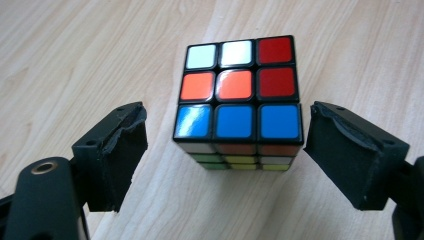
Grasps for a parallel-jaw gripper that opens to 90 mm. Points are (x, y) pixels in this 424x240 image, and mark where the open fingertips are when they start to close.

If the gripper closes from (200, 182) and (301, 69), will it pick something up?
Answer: Yes

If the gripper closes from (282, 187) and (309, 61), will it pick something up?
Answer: Yes

